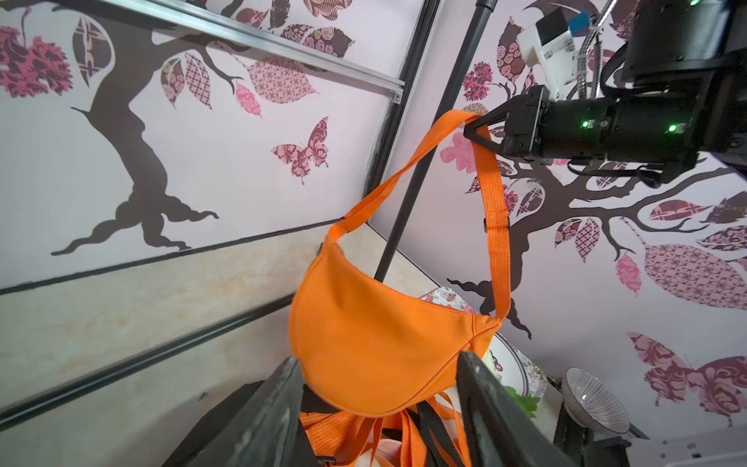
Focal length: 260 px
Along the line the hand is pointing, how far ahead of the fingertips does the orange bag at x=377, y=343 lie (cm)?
around 16.0 cm
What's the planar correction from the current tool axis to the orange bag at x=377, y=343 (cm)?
right: 0.2 cm, down: 17.6 cm
